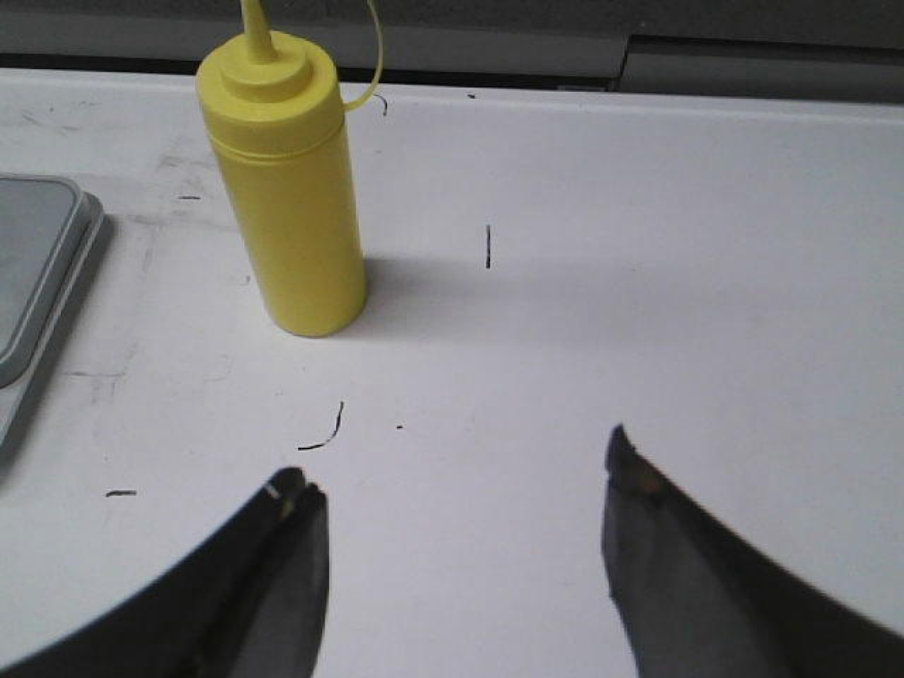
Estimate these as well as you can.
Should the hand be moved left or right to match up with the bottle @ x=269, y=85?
Left.
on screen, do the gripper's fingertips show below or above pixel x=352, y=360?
Below.
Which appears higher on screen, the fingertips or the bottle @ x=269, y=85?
The bottle @ x=269, y=85.
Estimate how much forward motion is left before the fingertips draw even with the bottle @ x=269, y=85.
20.2cm.
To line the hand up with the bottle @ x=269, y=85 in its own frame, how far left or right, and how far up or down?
Left 7.7cm / up 6.1cm.
